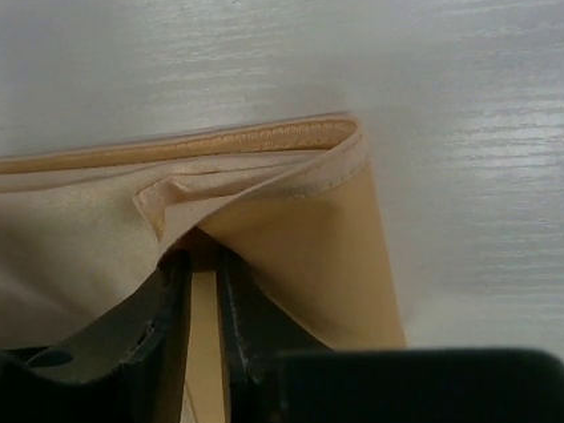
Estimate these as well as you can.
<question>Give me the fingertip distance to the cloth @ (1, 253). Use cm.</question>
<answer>6.8 cm</answer>
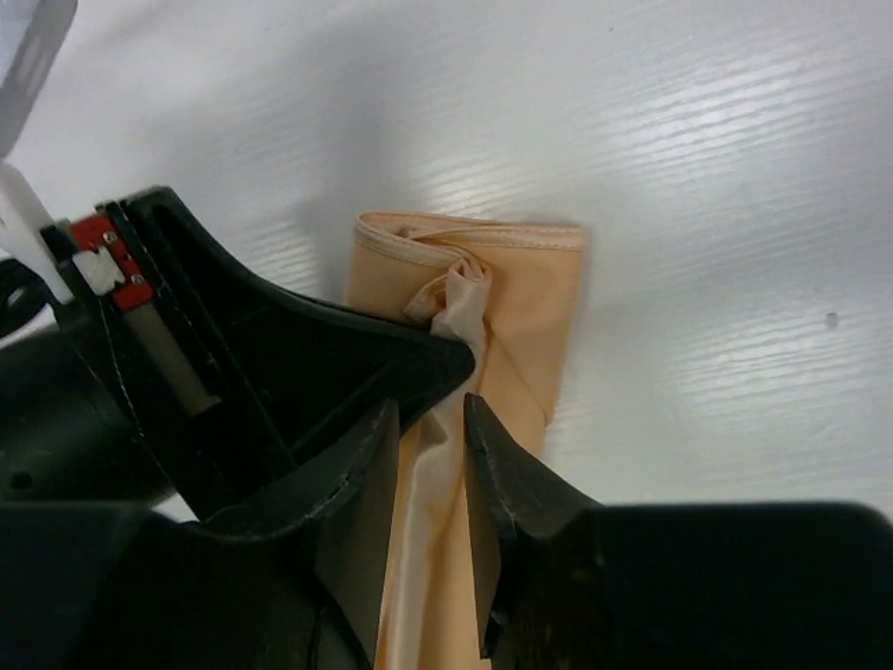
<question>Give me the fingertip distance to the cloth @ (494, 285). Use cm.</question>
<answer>6.8 cm</answer>
